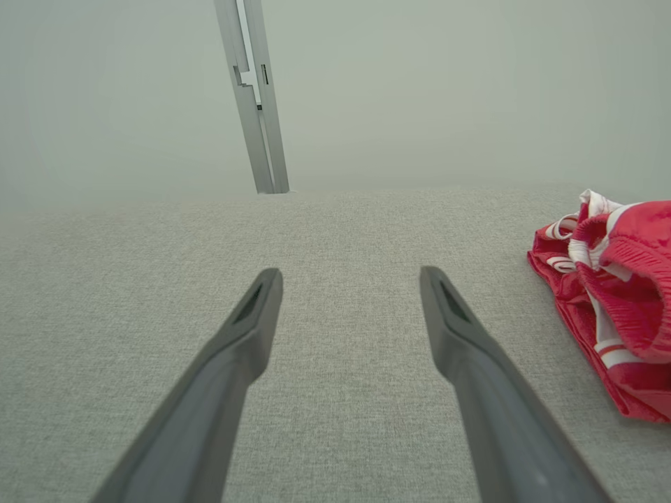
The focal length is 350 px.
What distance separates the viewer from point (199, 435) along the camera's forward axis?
0.198 ft

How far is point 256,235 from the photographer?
364 mm

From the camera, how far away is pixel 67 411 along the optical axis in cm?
21.0

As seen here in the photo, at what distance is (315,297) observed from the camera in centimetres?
27.6

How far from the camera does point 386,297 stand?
0.27 meters

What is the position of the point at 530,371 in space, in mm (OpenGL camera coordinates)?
(123, -76, -214)

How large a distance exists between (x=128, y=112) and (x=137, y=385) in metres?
0.69

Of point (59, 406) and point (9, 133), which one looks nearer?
point (59, 406)

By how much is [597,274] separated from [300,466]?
213 millimetres

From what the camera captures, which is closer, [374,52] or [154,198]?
[374,52]

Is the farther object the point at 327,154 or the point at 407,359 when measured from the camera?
the point at 327,154

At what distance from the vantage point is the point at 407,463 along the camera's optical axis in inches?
7.01

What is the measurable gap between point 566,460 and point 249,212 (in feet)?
1.31

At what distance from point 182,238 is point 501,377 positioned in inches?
14.14

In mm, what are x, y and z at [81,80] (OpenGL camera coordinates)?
(-517, 348, -679)

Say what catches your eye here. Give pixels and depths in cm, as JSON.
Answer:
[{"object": "garment", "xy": [667, 307], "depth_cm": 13.9}]

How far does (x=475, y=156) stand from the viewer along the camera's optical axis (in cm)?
72.2

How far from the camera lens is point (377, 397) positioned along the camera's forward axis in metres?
0.21
